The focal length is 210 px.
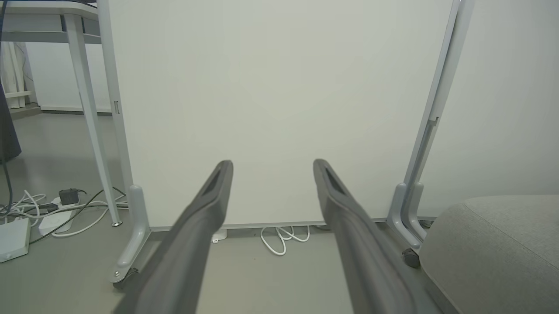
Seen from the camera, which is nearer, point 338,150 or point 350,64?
point 350,64

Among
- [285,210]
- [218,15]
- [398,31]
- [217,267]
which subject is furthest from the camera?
[285,210]

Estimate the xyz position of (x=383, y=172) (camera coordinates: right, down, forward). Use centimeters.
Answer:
(39.0, 8.3, 79.5)

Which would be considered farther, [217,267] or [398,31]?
[217,267]

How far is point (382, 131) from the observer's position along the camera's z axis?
735 mm

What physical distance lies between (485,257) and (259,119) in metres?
0.642

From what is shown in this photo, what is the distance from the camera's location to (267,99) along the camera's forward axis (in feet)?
2.118

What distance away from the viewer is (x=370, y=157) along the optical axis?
0.764m

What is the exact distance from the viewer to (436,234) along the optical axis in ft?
1.878

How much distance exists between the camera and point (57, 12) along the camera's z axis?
0.577 meters

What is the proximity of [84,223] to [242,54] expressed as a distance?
93.1cm

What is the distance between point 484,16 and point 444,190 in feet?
2.104

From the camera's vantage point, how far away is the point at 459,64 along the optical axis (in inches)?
27.03

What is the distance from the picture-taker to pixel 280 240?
824 mm

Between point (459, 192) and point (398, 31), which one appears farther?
point (459, 192)

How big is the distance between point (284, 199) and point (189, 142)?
1.249ft

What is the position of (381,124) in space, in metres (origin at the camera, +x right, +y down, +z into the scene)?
(0.349, -0.090, 0.725)

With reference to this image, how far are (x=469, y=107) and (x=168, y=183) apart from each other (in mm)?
1085

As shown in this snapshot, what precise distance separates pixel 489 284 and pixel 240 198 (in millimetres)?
673

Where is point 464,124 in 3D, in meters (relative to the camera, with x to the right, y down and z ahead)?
(0.688, -0.095, 0.772)

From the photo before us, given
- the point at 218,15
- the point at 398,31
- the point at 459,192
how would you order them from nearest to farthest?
1. the point at 218,15
2. the point at 398,31
3. the point at 459,192

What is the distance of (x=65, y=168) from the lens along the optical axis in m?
1.274

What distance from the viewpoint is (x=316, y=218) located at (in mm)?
822
